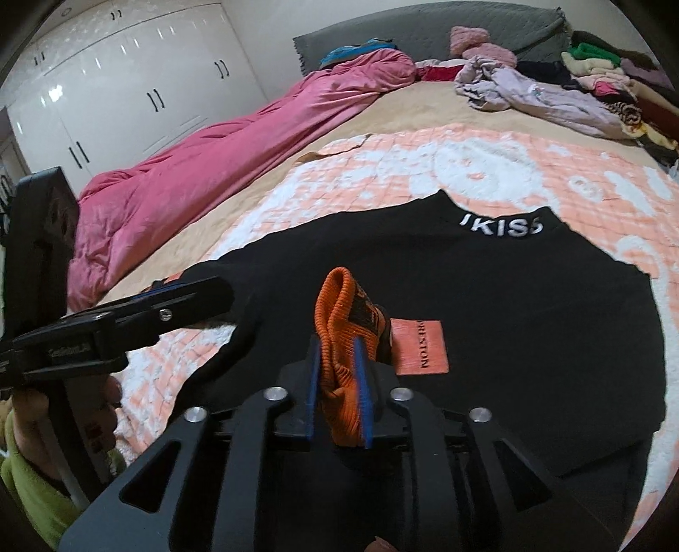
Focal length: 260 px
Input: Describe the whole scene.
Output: A gripper is working over a black garment spread out on a bed with a peach-and-white patterned cover. A pink quilt lies along the left side of the bed, and piles of clothes sit near the grey headboard. White cupboards with black handles stand on the left, and a second gripper-like device is held by a hand at the left edge.
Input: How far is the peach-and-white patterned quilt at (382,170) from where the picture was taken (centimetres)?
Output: 41.8 centimetres
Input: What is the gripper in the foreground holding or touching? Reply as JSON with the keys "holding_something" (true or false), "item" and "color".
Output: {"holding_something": true, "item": "ribbed cuff", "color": "orange"}
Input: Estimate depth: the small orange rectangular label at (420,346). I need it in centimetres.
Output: 18.4 centimetres
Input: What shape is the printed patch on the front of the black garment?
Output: Rectangular
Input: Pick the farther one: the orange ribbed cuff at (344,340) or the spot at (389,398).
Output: the orange ribbed cuff at (344,340)
